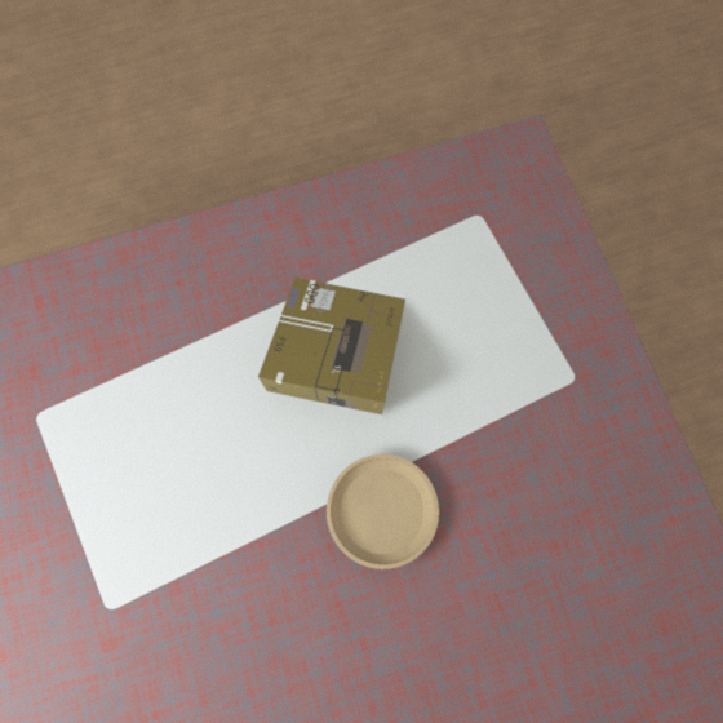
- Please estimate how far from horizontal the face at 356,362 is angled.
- about 26°
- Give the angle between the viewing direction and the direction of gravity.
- about 15°
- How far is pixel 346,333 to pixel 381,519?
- about 9 in
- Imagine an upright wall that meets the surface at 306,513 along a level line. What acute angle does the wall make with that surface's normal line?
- about 1°
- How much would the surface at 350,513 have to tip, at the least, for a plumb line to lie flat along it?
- about 90°
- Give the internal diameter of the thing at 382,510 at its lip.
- about 5 in
